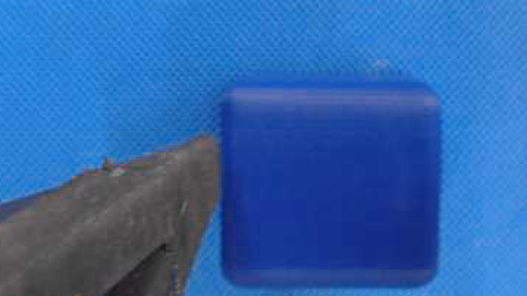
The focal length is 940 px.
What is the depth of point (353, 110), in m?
0.164
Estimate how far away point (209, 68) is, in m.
0.201
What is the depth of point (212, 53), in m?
0.201
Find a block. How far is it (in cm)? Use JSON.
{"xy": [331, 183], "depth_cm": 16.5}
